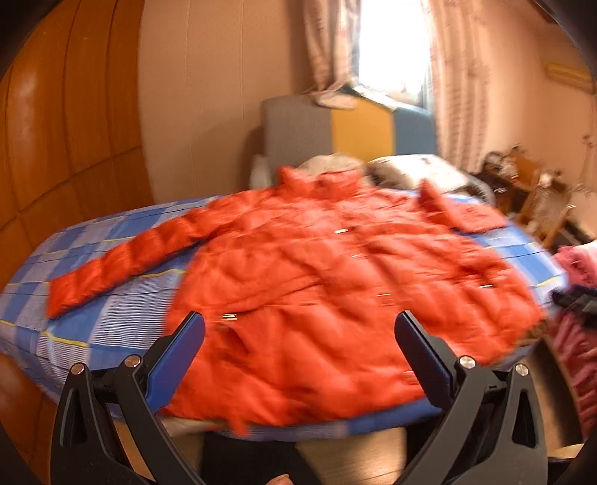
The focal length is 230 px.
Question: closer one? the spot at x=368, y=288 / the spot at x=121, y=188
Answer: Between the spot at x=368, y=288 and the spot at x=121, y=188, the one more in the foreground is the spot at x=368, y=288.

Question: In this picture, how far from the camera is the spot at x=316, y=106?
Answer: The range from the camera to the spot at x=316, y=106 is 108.9 centimeters.

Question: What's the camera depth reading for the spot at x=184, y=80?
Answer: Judging by eye, the spot at x=184, y=80 is 111.1 centimeters from the camera.

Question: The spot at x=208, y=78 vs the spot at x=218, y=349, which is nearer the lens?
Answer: Depth-wise, of the spot at x=208, y=78 and the spot at x=218, y=349, the nearer is the spot at x=218, y=349.

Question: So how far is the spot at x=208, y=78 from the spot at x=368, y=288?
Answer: The distance separating the spot at x=208, y=78 and the spot at x=368, y=288 is roughly 162.9 centimeters.

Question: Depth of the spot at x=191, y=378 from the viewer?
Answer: The camera depth at the spot at x=191, y=378 is 16.6 centimeters.

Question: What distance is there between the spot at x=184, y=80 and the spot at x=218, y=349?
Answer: Measured point to point, the spot at x=184, y=80 and the spot at x=218, y=349 are 170.3 centimeters apart.

